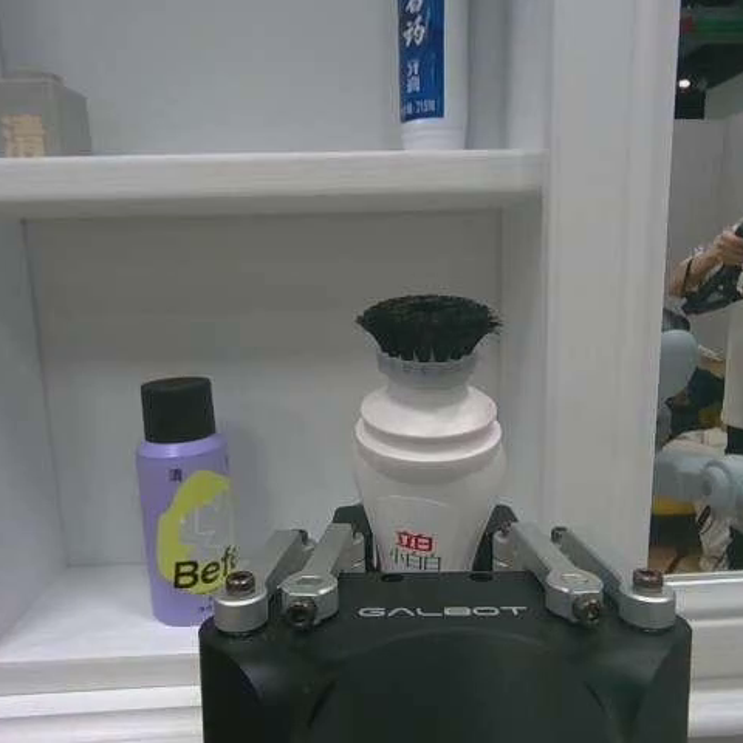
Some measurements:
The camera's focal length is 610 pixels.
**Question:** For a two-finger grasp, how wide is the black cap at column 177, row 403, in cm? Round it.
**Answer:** 3 centimetres.

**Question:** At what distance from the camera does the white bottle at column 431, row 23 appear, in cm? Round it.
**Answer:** 29 centimetres.

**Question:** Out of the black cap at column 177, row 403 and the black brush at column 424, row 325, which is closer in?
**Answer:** The black brush.

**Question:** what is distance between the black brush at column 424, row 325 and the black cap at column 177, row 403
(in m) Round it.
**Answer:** 0.18 metres.

